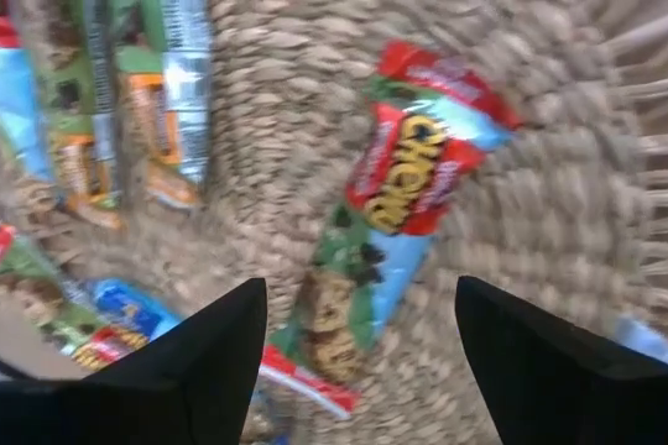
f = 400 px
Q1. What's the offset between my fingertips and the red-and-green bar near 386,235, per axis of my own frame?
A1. Getting the fingertips onto the red-and-green bar near 386,235 requires moving 1.1 centimetres to the right, 0.7 centimetres up and 2.4 centimetres forward.

